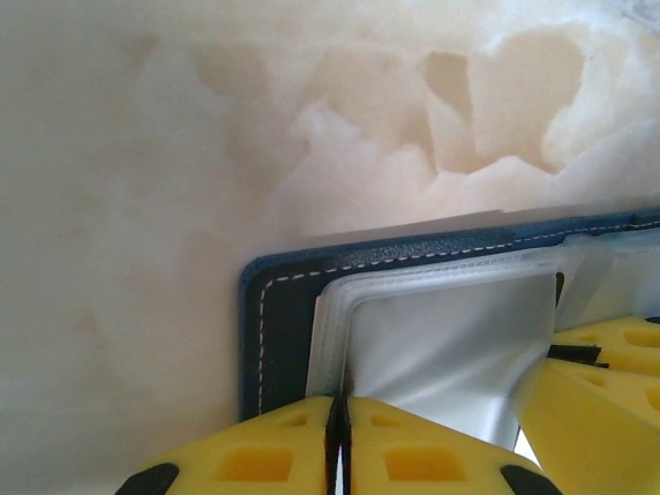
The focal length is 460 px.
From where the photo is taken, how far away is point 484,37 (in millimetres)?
75

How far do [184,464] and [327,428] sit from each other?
0.023m

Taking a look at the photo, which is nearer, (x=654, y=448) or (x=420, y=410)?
(x=654, y=448)

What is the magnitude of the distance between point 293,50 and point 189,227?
2.9 centimetres

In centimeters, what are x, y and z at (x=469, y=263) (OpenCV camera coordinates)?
(2.8, 0.3, 9.1)

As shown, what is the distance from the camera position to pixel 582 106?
0.094 meters

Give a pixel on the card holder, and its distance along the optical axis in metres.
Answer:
(276, 319), 0.078 metres

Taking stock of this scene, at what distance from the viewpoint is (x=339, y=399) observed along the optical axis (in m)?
0.089

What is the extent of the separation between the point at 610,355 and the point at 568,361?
12mm

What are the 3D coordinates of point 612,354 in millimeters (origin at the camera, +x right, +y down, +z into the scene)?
(68, 26, 108)

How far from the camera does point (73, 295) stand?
0.062 m

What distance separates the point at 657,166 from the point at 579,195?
30 millimetres

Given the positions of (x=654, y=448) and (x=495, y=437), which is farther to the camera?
(x=495, y=437)

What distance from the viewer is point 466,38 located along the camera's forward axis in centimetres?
7.4

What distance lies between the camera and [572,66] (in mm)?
87

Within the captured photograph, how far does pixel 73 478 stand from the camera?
75mm

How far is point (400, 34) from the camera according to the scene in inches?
2.67
